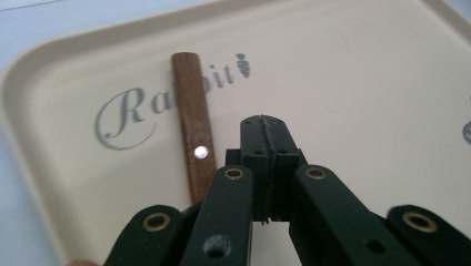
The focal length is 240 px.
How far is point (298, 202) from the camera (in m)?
0.07
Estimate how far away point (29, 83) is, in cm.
11.6
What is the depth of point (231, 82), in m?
0.15
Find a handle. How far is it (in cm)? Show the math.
Location: (191, 130)
Opposite edges: (181, 128), (208, 124)
Size in pixels = sqrt((208 - 181)^2 + (128 - 124)^2) = 27 px
Real size: about 1.4 cm
Distance = focal length * real size / size in pixels = 240 * 1.4 / 27 = 12.4 cm
